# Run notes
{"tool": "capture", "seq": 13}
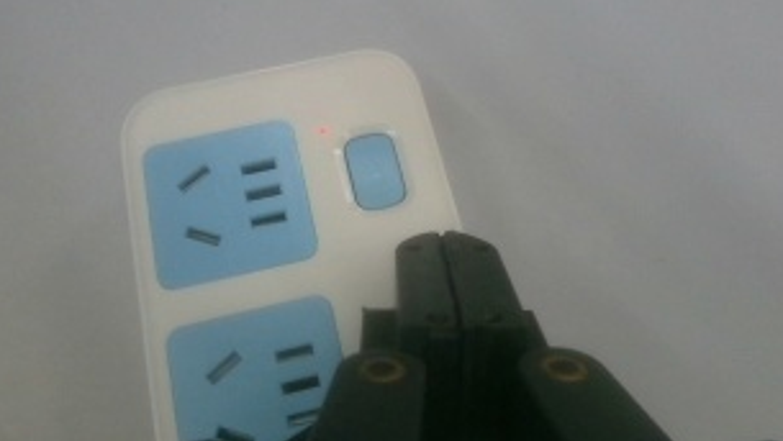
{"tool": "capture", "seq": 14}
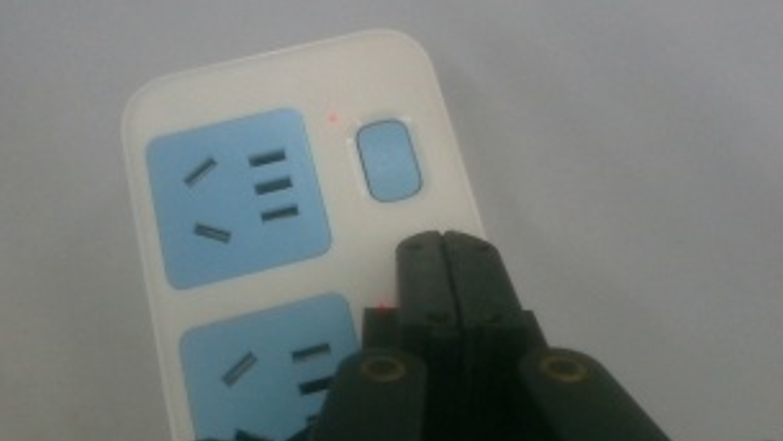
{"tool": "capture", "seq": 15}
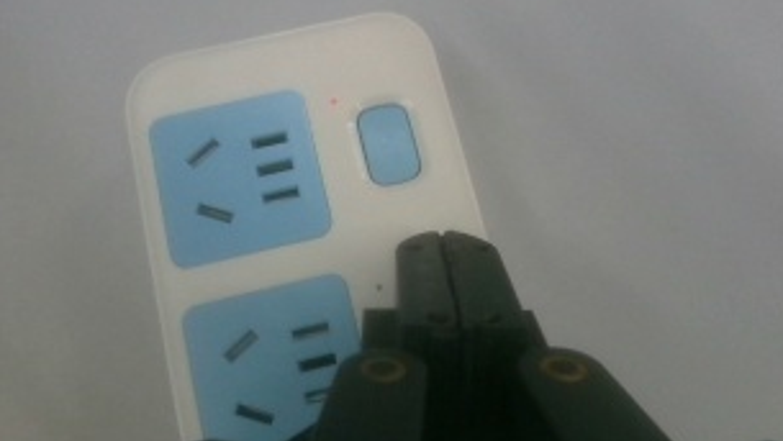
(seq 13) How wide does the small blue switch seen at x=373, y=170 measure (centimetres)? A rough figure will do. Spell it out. one centimetre
